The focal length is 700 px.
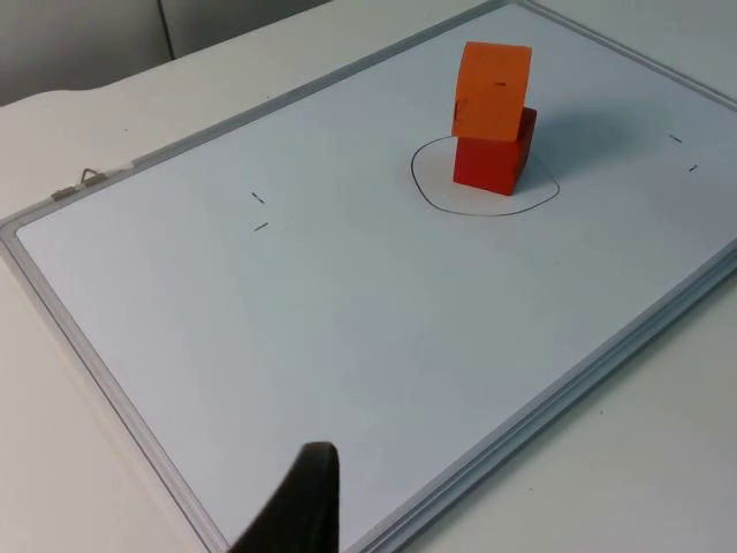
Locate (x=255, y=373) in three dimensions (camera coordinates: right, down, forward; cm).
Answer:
(-7.7, 5.6, 46.5)

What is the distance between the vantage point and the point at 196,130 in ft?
2.15

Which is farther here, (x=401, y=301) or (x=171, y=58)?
(x=171, y=58)

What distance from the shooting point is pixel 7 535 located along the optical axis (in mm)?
401

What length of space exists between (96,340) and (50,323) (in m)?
0.04

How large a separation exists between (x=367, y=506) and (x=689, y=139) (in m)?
0.43

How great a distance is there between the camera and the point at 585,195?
22.57 inches

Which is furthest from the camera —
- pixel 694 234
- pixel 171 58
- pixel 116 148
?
pixel 171 58

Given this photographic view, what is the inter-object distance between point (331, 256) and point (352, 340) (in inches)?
3.20

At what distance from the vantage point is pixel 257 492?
411 mm

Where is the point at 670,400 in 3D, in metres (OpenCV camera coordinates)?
(0.189, 0.070, 0.451)

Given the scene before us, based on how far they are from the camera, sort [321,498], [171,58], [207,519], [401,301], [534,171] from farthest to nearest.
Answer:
[171,58], [534,171], [401,301], [207,519], [321,498]

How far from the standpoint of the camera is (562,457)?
0.43 metres

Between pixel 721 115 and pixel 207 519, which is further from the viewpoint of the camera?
pixel 721 115

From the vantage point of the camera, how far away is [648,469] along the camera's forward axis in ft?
1.38

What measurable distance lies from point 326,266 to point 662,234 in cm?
25.7

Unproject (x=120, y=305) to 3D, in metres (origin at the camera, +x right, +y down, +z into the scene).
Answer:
(-0.180, 0.012, 0.507)

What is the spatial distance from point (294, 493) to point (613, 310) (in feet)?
1.45

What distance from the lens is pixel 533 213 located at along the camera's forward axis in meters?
0.56

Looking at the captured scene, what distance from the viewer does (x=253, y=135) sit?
63.6 centimetres

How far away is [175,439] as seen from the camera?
0.44 m

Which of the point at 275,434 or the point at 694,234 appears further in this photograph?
the point at 694,234

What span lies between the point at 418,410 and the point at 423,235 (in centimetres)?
15.5
